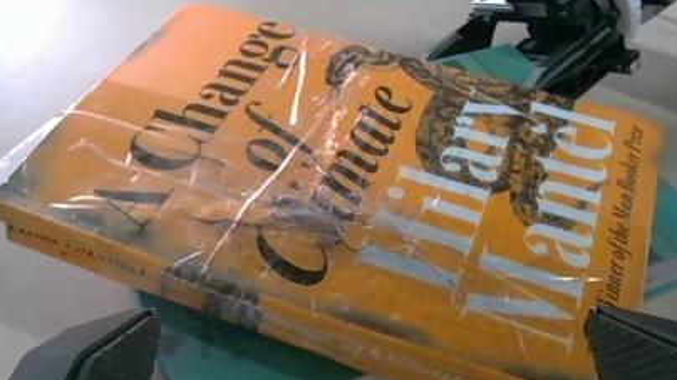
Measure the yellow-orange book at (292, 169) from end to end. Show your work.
True size ≈ 22.6 cm
Edge pixels: (87, 95), (641, 296)
Apparent size = √((641 − 87)² + (296 − 95)²) = 589 px
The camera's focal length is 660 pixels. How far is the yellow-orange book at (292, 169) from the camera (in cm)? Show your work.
Distance from the camera = focal length × true size / apparent size = 660 × 22.6 / 589 = 25.3 cm
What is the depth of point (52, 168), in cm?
24.8
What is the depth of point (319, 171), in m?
0.248
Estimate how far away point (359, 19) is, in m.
0.433
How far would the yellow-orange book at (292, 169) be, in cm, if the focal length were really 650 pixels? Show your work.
Distance from the camera = focal length × true size / apparent size = 650 × 22.6 / 589 = 24.9 cm
